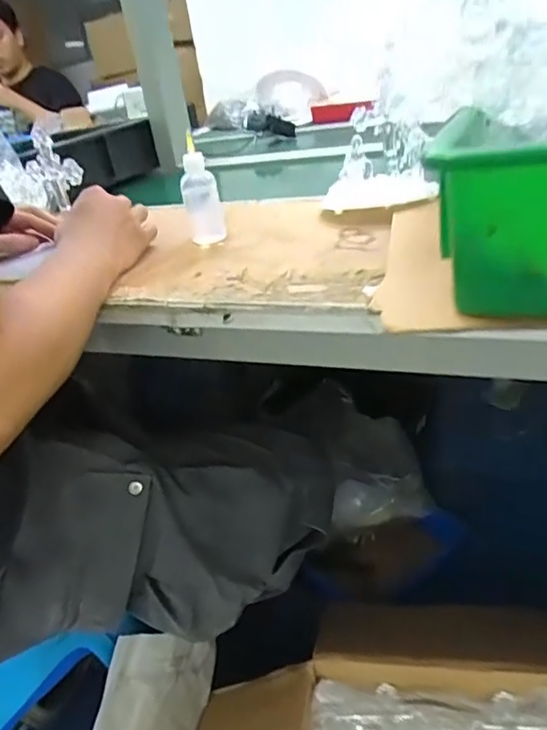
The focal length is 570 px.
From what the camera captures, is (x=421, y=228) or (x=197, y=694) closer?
(x=421, y=228)

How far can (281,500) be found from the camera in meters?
0.591

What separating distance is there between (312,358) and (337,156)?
0.693 m

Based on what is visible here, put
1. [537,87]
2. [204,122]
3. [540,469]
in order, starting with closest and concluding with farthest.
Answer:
[537,87] < [540,469] < [204,122]

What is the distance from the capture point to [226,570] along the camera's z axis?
1.798ft

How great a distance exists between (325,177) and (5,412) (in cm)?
87.4

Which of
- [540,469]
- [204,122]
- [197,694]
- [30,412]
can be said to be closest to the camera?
[30,412]

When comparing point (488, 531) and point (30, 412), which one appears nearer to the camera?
point (30, 412)

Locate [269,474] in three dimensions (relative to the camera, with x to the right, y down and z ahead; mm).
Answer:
(-4, 112, 584)

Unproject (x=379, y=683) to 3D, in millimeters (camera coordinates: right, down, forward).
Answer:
(125, 375, 672)

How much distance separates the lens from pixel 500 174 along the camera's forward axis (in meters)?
0.264

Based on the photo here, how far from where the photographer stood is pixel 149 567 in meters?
0.512

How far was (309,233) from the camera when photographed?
585 mm

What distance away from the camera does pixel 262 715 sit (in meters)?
0.645

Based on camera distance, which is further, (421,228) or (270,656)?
(270,656)

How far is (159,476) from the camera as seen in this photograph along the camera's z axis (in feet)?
1.749

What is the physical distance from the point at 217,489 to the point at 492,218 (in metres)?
0.374

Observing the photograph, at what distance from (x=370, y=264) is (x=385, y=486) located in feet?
2.102

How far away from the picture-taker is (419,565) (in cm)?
112.1

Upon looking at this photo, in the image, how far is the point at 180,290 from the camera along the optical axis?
1.584ft

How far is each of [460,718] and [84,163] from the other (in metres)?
1.010

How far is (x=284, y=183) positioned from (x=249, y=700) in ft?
2.927

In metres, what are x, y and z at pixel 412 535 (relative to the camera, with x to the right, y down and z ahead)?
(0.278, 0.341, 1.139)
